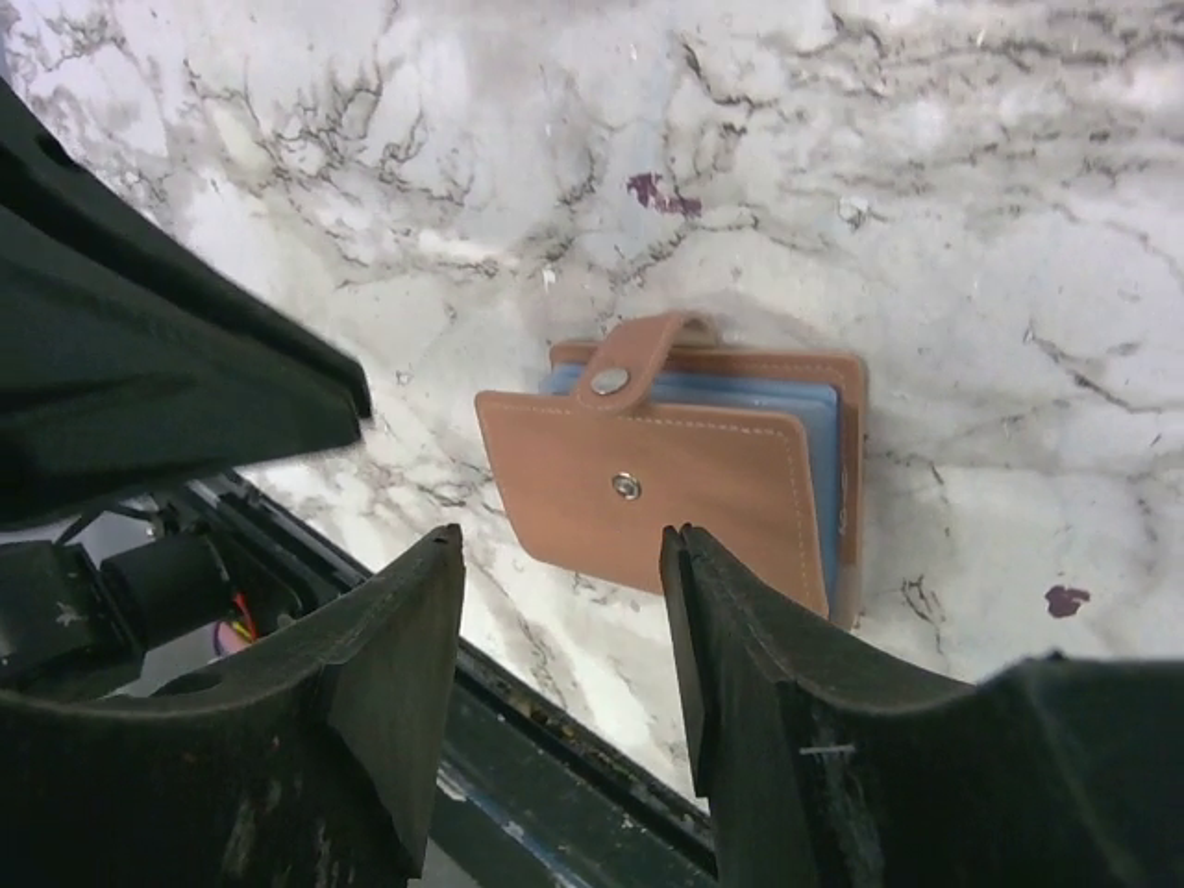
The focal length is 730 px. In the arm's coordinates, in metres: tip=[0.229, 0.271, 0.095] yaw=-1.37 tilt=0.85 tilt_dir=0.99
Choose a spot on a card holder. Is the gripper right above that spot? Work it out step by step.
Card holder: at (659, 426)
Where the gripper would land: (693, 479)
Offset right in the image ≈ -0.009 m
Offset up in the image ≈ 0.013 m
Image right, in the arm's axes = (cos(yaw), sin(yaw)) = (cos(-1.37), sin(-1.37)) = (0.199, -0.980)
Image up, in the arm's axes = (-sin(yaw), cos(yaw)) = (0.980, 0.199)
Move = offset right × image right + offset up × image up = -0.009 × (0.199, -0.980) + 0.013 × (0.980, 0.199) = (0.011, 0.011) m
Target = tip + move = (0.229, 0.271) + (0.011, 0.011) = (0.240, 0.282) m
Distance to move = √(0.011² + 0.011²) = 0.016 m
Lined up (within 0.02 m)? 0.016 < 0.02, so yes
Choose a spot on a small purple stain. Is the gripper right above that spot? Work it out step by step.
Small purple stain: at (1066, 600)
Where the gripper would land: (693, 479)
Offset right in the image ≈ 0.081 m
Offset up in the image ≈ -0.024 m
Image right, in the arm's axes = (cos(yaw), sin(yaw)) = (cos(-1.37), sin(-1.37)) = (0.199, -0.980)
Image up, in the arm's axes = (-sin(yaw), cos(yaw)) = (0.980, 0.199)
Move = offset right × image right + offset up × image up = 0.081 × (0.199, -0.980) + (-0.024) × (0.980, 0.199) = (-0.007, -0.084) m
Target = tip + move = (0.229, 0.271) + (-0.007, -0.084) = (0.222, 0.187) m
Distance to move = √((-0.007)² + (-0.084)²) = 0.084 m
Lined up (within 0.02 m)? 0.084 ≥ 0.02, so no
